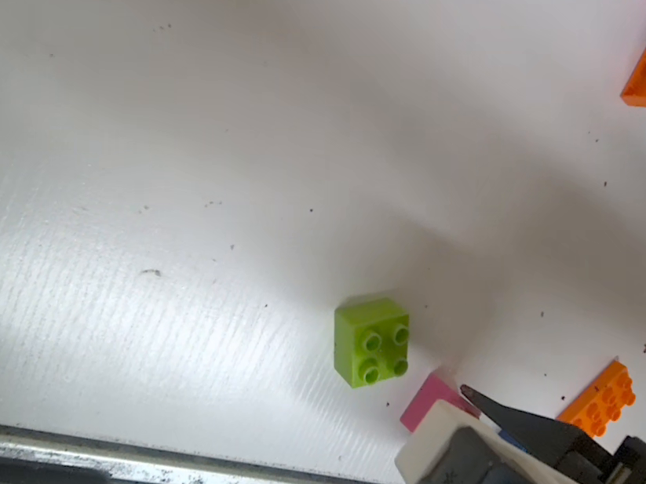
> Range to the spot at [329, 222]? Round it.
Close to 24 centimetres.
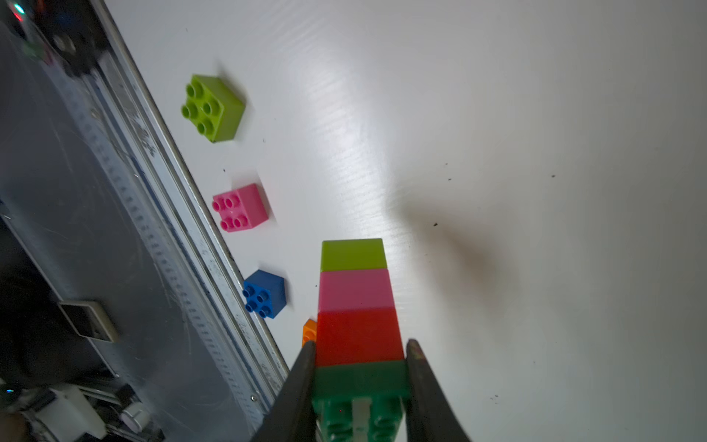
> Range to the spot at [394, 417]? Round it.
Close to 8 centimetres.
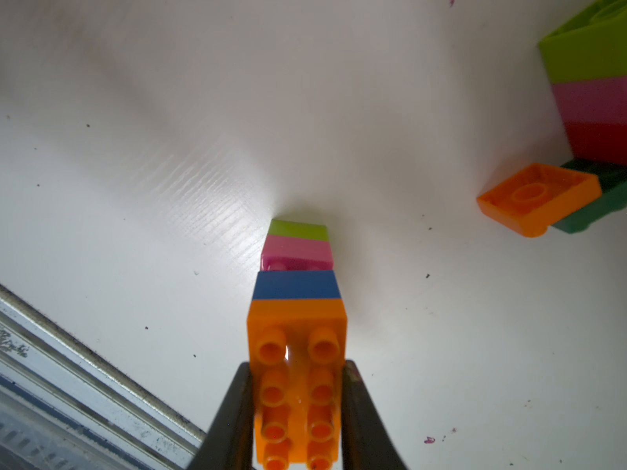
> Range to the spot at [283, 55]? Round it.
Close to 12 centimetres.
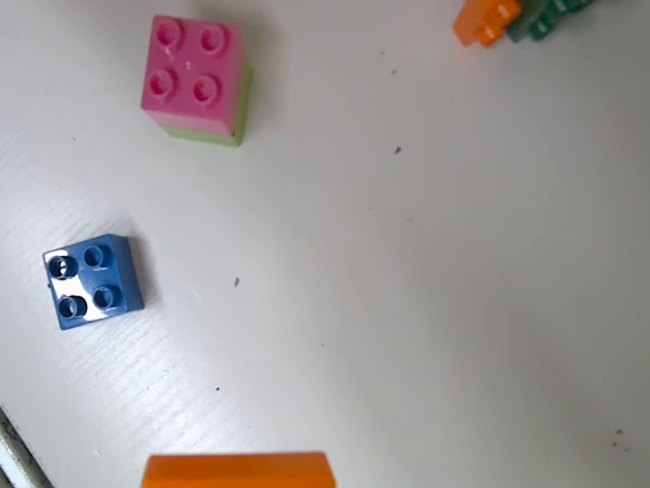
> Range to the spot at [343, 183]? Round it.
Close to 24 centimetres.
